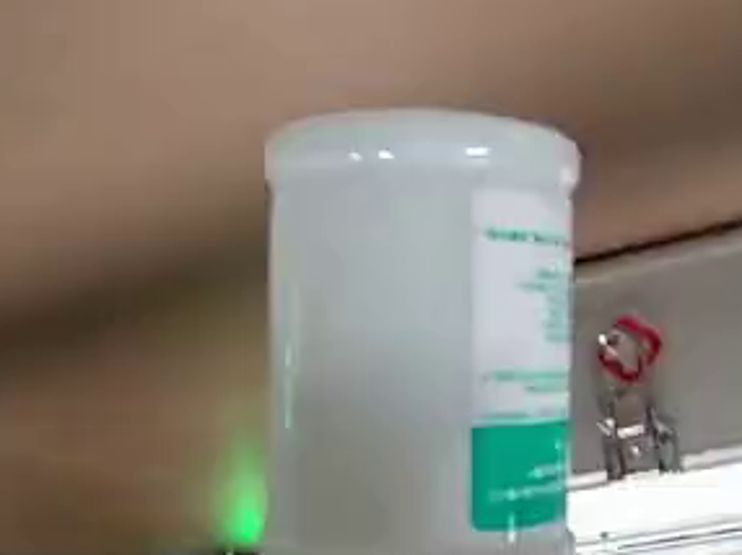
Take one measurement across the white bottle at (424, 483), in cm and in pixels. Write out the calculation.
Actual span ≈ 3.9 cm
Opposite edges: (274, 482), (564, 484)
Span in the image = √((564 − 274)² + (484 − 482)²) = 290 px
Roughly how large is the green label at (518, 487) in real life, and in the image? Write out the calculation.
Actual span ≈ 1.4 cm
Opposite edges: (518, 424), (518, 530)
Span in the image = 530 − 424 = 106 px
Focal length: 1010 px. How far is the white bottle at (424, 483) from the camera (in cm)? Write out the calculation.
Distance from the camera = focal length × actual span / span in the image = 1010 × 3.9 / 290 = 13.6 cm
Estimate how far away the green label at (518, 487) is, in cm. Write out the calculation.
Distance from the camera = focal length × actual span / span in the image = 1010 × 1.4 / 106 = 13.3 cm
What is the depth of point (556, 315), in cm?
13.7
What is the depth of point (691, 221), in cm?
48.8
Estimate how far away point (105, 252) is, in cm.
46.1
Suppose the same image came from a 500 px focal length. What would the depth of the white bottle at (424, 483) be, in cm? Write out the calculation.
Distance from the camera = focal length × actual span / span in the image = 500 × 3.9 / 290 = 6.7 cm
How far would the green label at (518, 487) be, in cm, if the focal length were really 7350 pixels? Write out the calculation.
Distance from the camera = focal length × actual span / span in the image = 7350 × 1.4 / 106 = 97.1 cm
